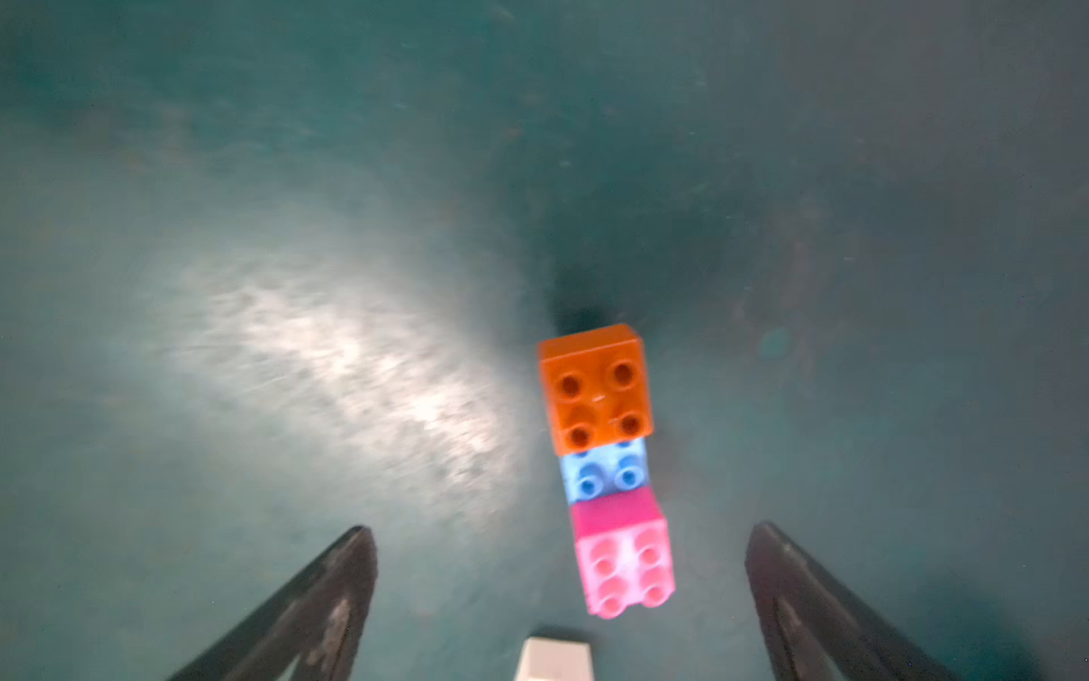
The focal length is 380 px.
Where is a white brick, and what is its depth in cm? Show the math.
Pixel: (554, 659)
Opposite edges: (520, 658), (591, 658)
Apparent size = 591 - 520 = 71 px
Real size ~ 3.7 cm
Distance = focal length * real size / apparent size = 380 * 3.7 / 71 = 19.8 cm
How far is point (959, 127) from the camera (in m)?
0.15
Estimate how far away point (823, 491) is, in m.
0.19
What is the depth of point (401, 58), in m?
0.13
